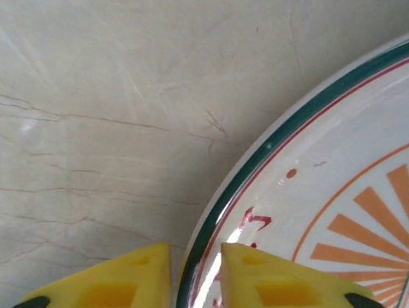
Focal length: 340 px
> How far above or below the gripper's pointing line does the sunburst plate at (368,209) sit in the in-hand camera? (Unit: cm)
Go 0.3cm up.
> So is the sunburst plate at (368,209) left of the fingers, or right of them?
Looks like right.
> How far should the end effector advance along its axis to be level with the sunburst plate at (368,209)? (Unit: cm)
Approximately 1.9cm.
